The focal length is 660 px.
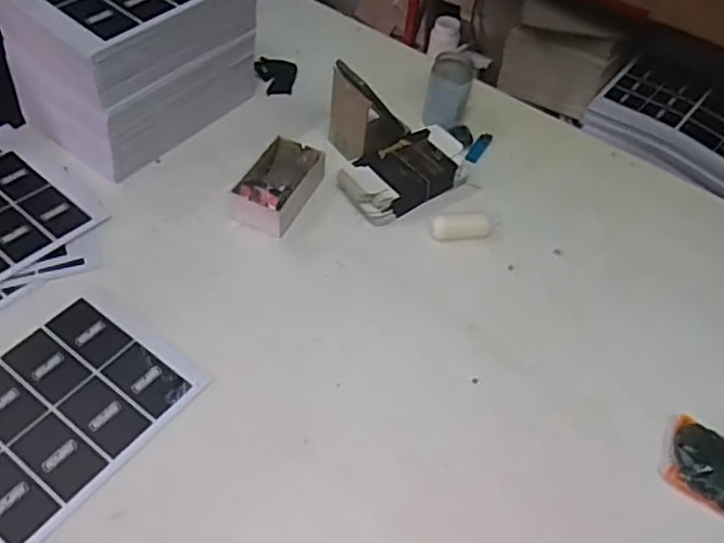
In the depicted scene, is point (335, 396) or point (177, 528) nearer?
point (177, 528)

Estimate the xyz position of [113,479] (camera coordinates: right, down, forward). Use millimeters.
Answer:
(-302, 253, 799)

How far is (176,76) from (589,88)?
1.489 m

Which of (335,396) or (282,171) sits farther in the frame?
(282,171)

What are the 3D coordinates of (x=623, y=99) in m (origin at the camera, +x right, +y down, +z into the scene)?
(0.796, -0.523, 2.000)

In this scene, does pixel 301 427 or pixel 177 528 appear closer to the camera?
pixel 177 528

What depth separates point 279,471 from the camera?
0.825m

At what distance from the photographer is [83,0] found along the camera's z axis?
100.3 cm

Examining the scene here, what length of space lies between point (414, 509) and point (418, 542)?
37 mm

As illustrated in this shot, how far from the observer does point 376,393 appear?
914mm

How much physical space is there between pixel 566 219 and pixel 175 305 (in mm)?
699

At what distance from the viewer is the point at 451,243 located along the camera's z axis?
108.7cm

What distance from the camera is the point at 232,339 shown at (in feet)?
3.077

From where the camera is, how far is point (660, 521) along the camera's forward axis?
809 mm

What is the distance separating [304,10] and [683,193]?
2.809 ft

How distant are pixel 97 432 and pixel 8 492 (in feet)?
0.373

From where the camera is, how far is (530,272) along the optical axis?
108.0 centimetres

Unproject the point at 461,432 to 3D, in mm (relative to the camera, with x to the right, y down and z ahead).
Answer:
(131, 211, 860)

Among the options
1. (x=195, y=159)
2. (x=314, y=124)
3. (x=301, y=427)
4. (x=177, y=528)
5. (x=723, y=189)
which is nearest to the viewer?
(x=177, y=528)

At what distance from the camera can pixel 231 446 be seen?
0.840 meters

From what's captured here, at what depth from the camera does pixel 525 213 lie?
3.855ft

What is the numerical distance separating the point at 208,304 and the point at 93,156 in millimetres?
359

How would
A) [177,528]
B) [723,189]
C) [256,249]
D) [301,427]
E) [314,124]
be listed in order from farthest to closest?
1. [723,189]
2. [314,124]
3. [256,249]
4. [301,427]
5. [177,528]
